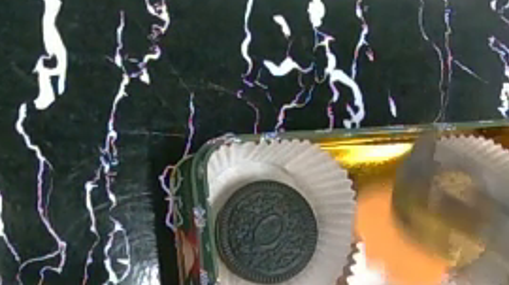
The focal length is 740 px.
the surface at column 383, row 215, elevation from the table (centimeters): 2.7
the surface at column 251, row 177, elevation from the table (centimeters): 1.7
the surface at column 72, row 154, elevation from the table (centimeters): 0.0
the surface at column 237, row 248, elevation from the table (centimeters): 1.9
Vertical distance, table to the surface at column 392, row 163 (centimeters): 2.8
